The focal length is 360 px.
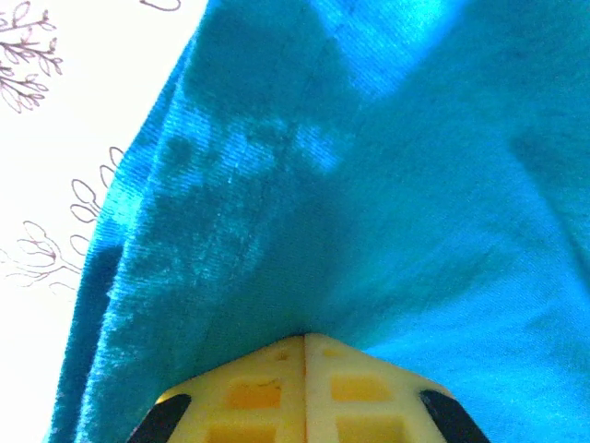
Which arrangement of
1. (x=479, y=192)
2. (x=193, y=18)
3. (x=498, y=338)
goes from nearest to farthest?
(x=193, y=18), (x=479, y=192), (x=498, y=338)

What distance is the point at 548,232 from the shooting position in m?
0.092

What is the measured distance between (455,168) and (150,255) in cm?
6.6

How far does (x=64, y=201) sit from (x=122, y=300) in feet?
0.069

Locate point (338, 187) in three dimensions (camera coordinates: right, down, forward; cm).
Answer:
(0.9, -0.7, 7.6)

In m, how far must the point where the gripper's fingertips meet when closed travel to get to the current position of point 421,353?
0.034

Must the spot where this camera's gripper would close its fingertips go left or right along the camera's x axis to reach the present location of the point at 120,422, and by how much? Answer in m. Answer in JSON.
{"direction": "left", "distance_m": 0.039}

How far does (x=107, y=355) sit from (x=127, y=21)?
6.0 centimetres

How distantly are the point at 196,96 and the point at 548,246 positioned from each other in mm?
94

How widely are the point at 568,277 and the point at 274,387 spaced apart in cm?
8.8

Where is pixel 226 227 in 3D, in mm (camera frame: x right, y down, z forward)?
(-14, 1, 70)

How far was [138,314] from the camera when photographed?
6.8cm

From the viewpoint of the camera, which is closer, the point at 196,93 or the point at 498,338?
the point at 196,93

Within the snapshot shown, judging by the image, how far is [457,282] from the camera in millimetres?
91

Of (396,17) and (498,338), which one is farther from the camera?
(498,338)

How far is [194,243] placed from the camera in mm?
69

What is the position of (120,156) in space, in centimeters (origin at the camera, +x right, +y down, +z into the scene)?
(-3.2, -1.2, 6.5)

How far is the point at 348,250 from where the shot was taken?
8.1 centimetres

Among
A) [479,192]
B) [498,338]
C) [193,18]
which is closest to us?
[193,18]

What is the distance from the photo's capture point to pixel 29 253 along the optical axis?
0.220ft

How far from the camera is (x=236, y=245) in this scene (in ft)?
0.238

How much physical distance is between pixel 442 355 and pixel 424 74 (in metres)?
0.077

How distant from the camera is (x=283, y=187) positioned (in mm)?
72

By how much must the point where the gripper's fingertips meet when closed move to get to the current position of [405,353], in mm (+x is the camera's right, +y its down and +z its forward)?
(28, 2, 5)

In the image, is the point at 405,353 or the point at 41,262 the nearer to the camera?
the point at 41,262

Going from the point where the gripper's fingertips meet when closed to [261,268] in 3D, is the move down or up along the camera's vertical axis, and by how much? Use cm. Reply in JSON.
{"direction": "up", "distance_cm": 2.5}

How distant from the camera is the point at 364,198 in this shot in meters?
0.078
